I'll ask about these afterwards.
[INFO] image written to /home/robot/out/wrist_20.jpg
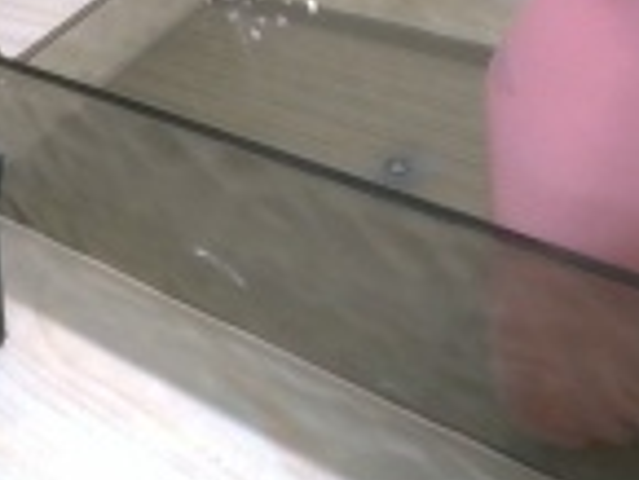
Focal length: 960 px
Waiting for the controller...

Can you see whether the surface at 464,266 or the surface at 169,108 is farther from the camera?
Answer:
The surface at 169,108
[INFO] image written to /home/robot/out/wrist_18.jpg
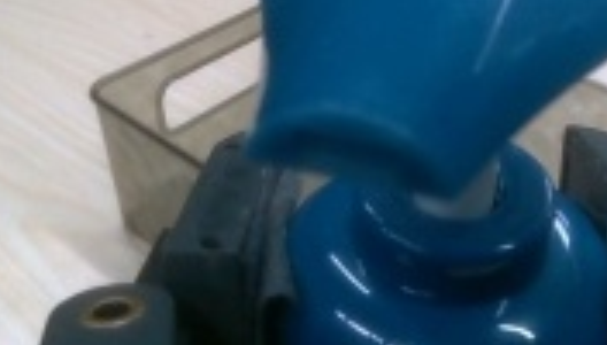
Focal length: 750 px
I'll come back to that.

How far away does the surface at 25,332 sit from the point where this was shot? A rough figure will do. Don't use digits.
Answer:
Thirty-two centimetres
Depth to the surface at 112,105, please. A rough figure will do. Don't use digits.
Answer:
Thirty centimetres
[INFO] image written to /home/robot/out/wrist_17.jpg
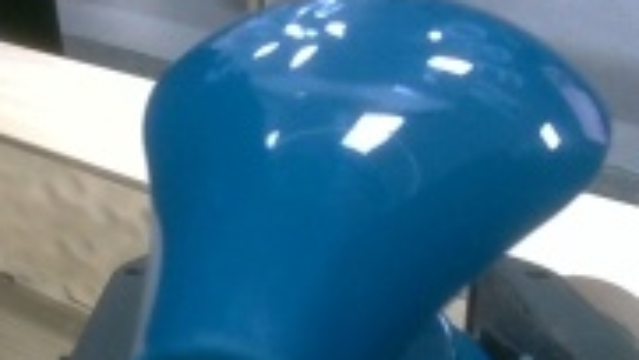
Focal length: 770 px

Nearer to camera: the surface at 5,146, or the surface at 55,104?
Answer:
The surface at 5,146
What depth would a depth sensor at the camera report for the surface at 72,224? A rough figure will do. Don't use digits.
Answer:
Twenty-seven centimetres
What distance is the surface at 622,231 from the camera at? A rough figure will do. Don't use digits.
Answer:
Thirty-five centimetres
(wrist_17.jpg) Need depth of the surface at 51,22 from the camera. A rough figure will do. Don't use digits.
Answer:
One hundred forty-four centimetres
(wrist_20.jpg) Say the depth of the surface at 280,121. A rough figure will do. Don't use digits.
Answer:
Thirty-three centimetres
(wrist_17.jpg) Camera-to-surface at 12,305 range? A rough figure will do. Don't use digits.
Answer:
Thirty centimetres
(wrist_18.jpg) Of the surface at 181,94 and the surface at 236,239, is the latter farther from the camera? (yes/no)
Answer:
No
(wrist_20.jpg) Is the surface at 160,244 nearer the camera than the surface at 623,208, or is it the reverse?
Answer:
The surface at 623,208
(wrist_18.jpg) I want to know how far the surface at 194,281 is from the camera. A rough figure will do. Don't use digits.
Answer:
Seven centimetres
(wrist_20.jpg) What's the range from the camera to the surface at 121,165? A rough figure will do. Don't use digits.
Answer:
Twenty-four centimetres
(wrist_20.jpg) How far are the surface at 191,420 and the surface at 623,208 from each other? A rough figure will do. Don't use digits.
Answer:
Thirteen centimetres
